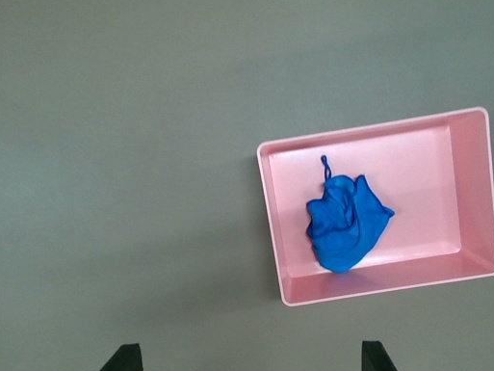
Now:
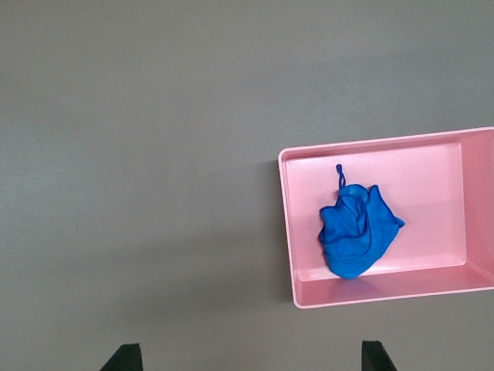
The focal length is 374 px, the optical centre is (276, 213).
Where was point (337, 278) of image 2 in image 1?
[328, 272]
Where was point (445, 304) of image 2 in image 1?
[441, 294]
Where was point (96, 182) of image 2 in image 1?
[77, 187]
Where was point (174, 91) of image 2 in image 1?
[150, 89]
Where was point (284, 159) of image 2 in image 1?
[264, 153]
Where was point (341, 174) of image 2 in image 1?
[326, 166]
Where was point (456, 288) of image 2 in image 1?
[450, 277]
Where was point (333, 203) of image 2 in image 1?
[320, 196]
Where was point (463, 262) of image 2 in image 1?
[458, 249]
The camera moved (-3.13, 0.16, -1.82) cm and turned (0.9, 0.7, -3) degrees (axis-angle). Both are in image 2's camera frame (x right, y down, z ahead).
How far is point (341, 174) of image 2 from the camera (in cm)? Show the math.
Same point in image 1: (326, 166)
Lens distortion: small
With the camera's turn undone = (326, 166) rotated by (-0.9, -0.7, 3) degrees = (324, 175)
Parallax in x = 324 - 341 = -17 px
Pixels from centre = 324 - 276 = 48 px
Depth = (focal length · move right - pixels from centre · move ahead) / parallax = (374 · (-3.13) - 48 · (-1.82)) / (-17) = (-1170.62 - (-87.36)) / (-17) = -1083.26 / (-17) = 63.7 cm
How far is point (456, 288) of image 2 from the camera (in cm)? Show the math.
Same point in image 1: (450, 277)
Lens distortion: small
With the camera's turn undone = (450, 277) rotated by (-0.9, -0.7, 3) degrees = (441, 292)
Parallax in x = 441 - 456 = -15 px
Pixels from centre = 441 - 276 = 165 px
Depth = (focal length · move right - pixels from centre · move ahead) / parallax = (374 · (-3.13) - 165 · (-1.82)) / (-15) = (-1170.62 - (-300.3)) / (-15) = -870.32 / (-15) = 58.0 cm
